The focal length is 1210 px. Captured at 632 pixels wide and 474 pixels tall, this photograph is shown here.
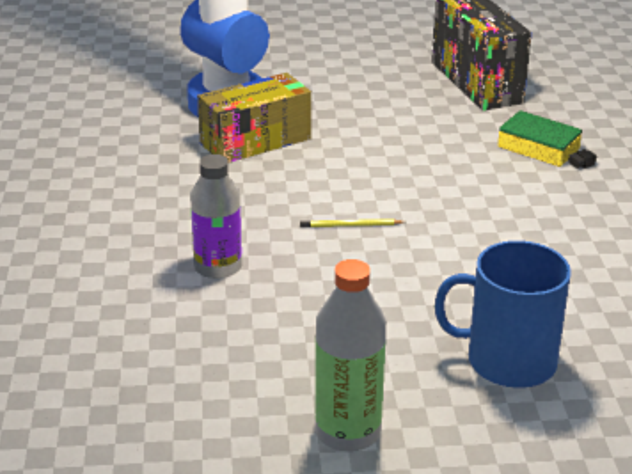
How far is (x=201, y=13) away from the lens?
5.079 feet

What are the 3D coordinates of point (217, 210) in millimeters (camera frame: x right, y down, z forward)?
(-103, -28, 1260)

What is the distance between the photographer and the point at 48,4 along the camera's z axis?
192.3cm

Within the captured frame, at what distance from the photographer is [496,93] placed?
63.87 inches

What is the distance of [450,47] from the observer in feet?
5.527

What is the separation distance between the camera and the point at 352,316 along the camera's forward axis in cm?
101.9

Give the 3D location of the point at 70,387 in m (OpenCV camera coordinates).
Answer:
(-0.234, 0.143, 1.160)

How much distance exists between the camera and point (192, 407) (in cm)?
113.8

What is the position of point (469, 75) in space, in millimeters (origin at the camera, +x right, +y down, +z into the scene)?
(210, -221, 1645)

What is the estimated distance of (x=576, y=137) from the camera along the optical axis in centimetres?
151.8

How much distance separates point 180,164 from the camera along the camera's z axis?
4.950 feet

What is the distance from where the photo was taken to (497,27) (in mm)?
1601
